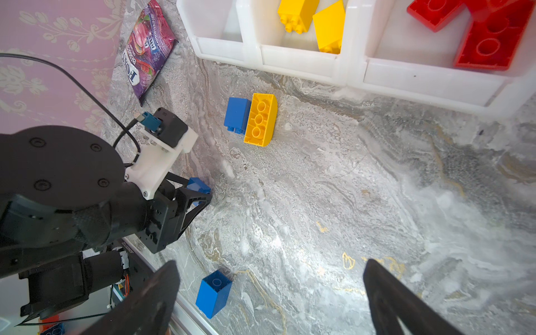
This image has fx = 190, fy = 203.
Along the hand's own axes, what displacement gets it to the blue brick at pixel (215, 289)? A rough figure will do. Left 8cm, down 18cm and forward 10cm.
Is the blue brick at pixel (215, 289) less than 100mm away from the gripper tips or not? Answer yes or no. No.
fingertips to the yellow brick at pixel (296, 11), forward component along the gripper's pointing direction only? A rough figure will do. 21cm.
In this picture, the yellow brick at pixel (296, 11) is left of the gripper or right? Right.
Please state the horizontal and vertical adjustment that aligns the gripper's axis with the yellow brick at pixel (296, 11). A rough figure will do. Right 3cm and up 14cm.
